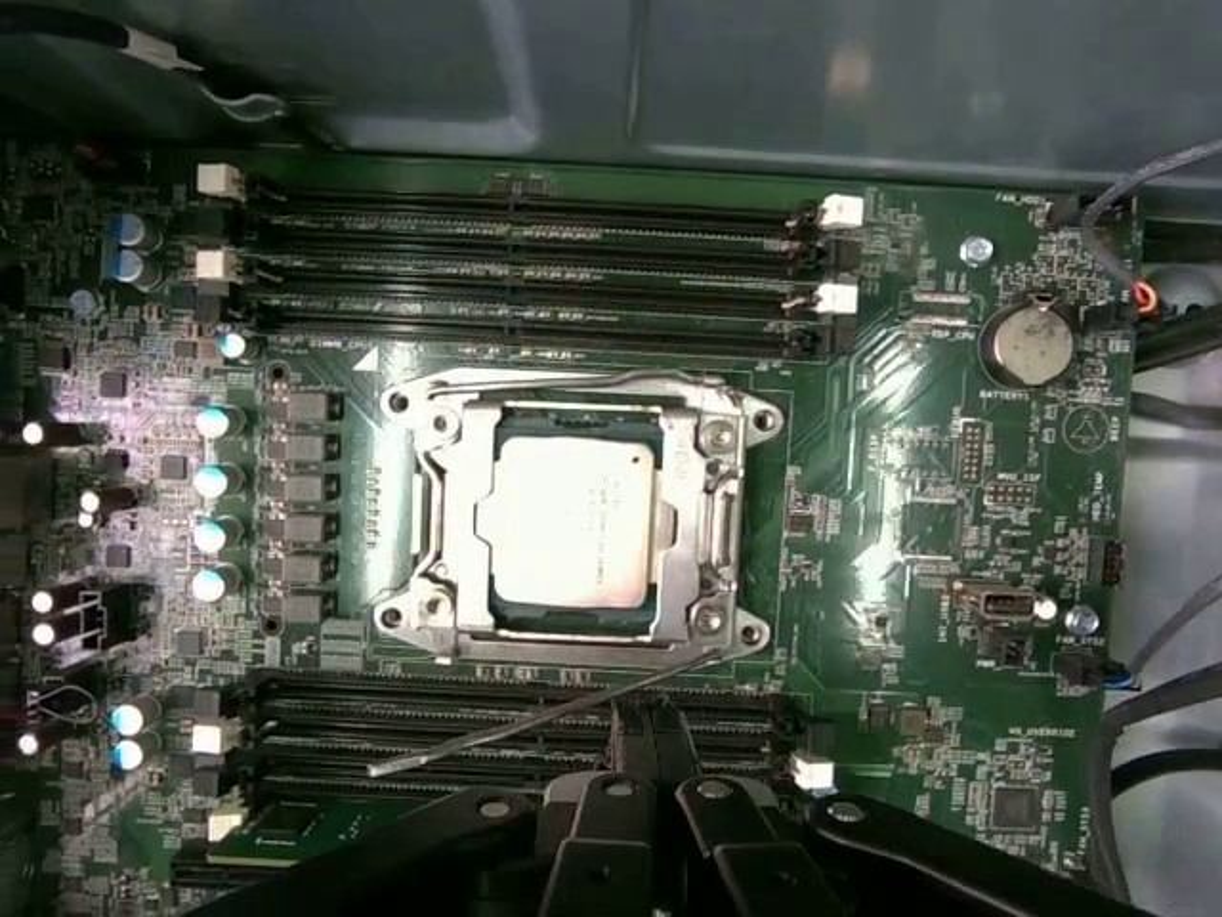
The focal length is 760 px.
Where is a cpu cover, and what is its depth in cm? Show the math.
Pixel: (711, 526)
Opposite edges: (569, 663), (585, 375)
Apparent span = sqrt((585 - 569)**2 + (663 - 375)**2) = 288 px
True span ~ 7.4 cm
Distance from the camera = focal length * true span / apparent span = 760 * 7.4 / 288 = 19.5 cm
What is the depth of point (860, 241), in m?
0.177
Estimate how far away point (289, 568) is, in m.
0.190
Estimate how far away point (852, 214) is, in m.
0.175
